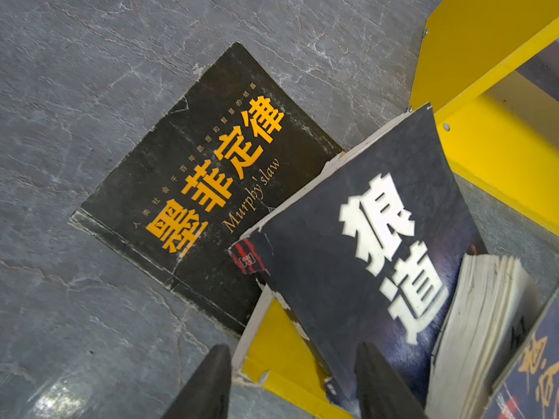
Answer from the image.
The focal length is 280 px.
**Tell me how much farther the gripper must advance to line up with the dark book at (235, 149). Roughly is fine. Tell me briefly.**
I'd say 124mm.

**Looking at the wrist camera feed, what's the up/down separation between the dark book at (235, 149) and the gripper's pointing line? Roughly is fine. Tell me briefly.**
Nudge it 34mm up.

**How far left or right of the fingertips is the dark book at (235, 149)? Roughly is fine. Tell me briefly.**
Just about 34mm left.

